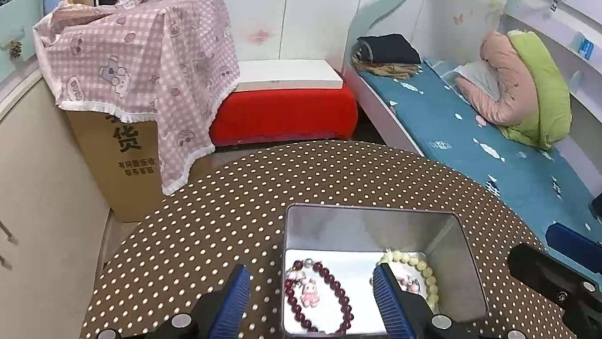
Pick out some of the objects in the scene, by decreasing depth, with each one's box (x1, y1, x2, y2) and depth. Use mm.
1. red storage box: [210, 85, 358, 146], 1240 mm
2. white flat box: [235, 60, 343, 92], 1236 mm
3. folded dark clothing: [357, 34, 421, 65], 1232 mm
4. cardboard box: [66, 112, 165, 222], 789 mm
5. gray metal tray: [280, 204, 487, 338], 237 mm
6. pale yellow bead bracelet: [378, 249, 439, 314], 221 mm
7. dark red bead bracelet: [284, 260, 354, 335], 220 mm

